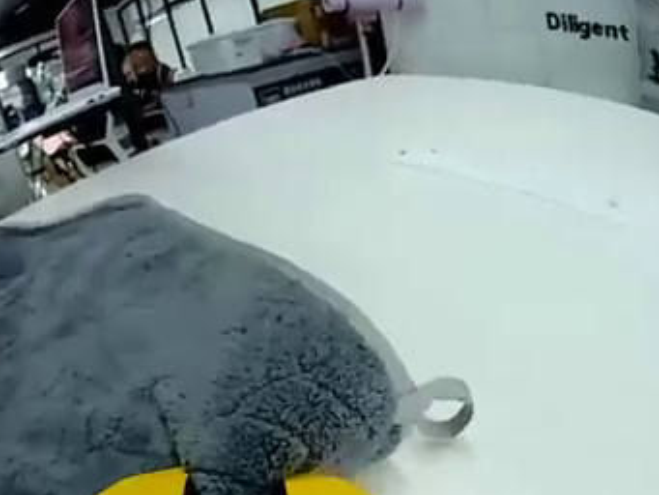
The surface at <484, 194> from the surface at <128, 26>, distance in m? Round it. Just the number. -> 7.16
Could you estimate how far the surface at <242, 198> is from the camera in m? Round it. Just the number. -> 0.39
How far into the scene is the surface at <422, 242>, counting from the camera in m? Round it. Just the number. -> 0.27
